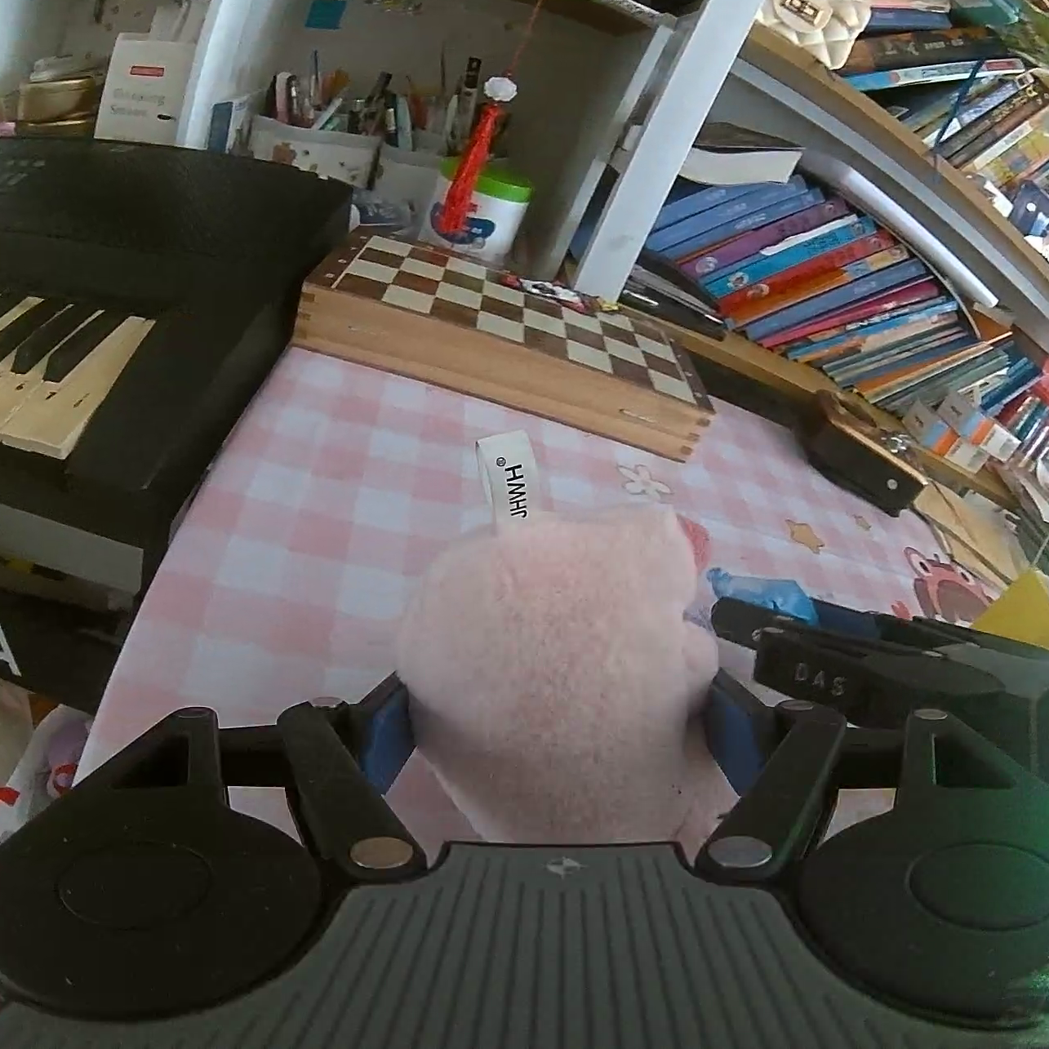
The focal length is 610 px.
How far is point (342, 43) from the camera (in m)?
0.514
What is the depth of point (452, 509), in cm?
30.5
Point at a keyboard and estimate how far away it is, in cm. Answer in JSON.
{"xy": [113, 291], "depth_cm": 27.4}
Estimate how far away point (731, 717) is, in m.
0.109
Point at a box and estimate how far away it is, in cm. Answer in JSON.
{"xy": [157, 85], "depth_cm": 37.3}
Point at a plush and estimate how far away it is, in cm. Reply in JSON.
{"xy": [552, 667], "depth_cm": 11.3}
